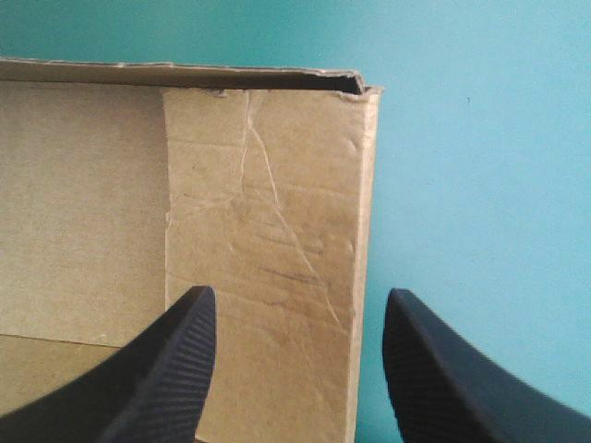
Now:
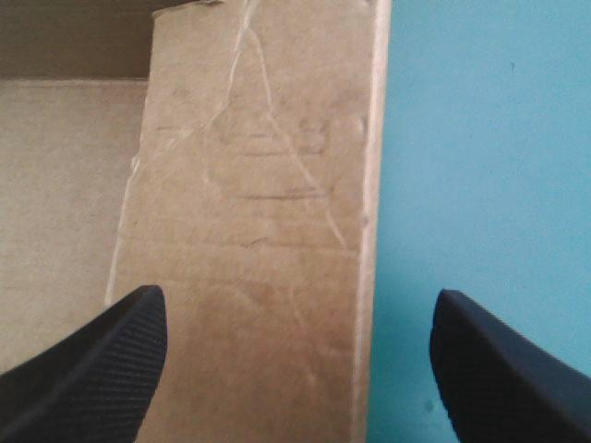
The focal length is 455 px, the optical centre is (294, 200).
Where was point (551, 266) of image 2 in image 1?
[493, 247]
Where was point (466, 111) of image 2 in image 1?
[433, 129]
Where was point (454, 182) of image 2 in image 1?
[423, 184]
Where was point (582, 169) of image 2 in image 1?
[517, 175]
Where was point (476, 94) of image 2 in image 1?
[440, 117]
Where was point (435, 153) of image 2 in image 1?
[409, 162]
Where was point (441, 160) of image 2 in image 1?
[414, 167]
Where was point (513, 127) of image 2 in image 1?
[468, 143]
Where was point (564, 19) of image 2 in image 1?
[509, 60]
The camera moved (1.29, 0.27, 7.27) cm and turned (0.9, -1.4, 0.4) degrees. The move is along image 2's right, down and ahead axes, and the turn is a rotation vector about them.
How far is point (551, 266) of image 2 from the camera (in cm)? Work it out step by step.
Same point in image 1: (493, 247)
Lens distortion: small
With the camera's turn undone = (493, 247) rotated by (-0.9, 1.4, -0.4) degrees = (507, 253)
Shift in x = 507 - 551 = -44 px
Pixels from centre = 507 - 294 = 213 px
Depth = (focal length * move right - pixels from centre * move ahead) / shift = (455 * 1.29 - 213 * 7.27) / (-44) = (586.95 - 1548.51) / (-44) = -961.56 / (-44) = 21.9 cm
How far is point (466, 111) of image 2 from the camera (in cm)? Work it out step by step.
Same point in image 1: (433, 129)
Lens distortion: small
With the camera's turn undone = (433, 129) rotated by (-0.9, 1.4, -0.4) degrees = (444, 135)
Shift in y = 135 - 111 = 24 px
Pixels from centre = 135 - 200 = -65 px
Depth = (focal length * move down - pixels from centre * move ahead) / shift = (455 * 0.27 - (-65) * 7.27) / 24 = (122.85 - (-472.55)) / 24 = 595.4 / 24 = 24.8 cm
